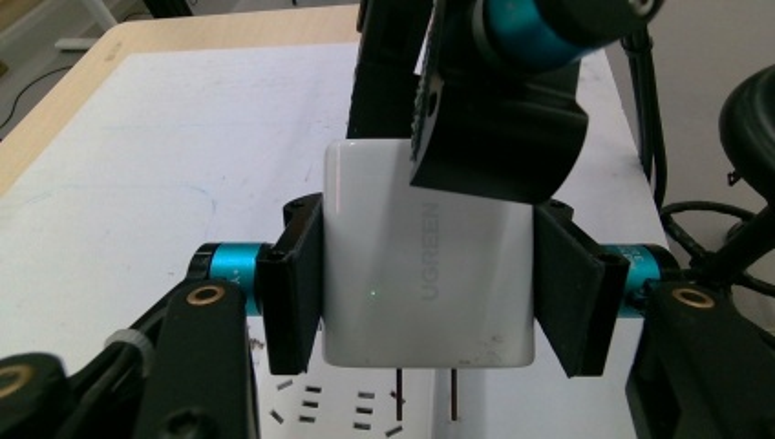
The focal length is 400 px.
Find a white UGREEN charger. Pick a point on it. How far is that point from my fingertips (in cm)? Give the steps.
Where the fingertips would meet: pixel (421, 245), depth ≈ 11.4 cm
White UGREEN charger: pixel (428, 260), depth ≈ 7.7 cm
Forward = object depth - fingertip depth = 7.7 - 11.4 = -3.7 cm
Right of the fingertips ≈ -0.2 cm
Down from the fingertips ≈ 0.0 cm
Distance = √(forward² + right² + down²) = √((-3.7)² + (-0.2)² + 0.0²) = 3.7 cm
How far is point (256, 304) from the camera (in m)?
0.073
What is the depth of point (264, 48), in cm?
41.8
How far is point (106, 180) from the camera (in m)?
0.327
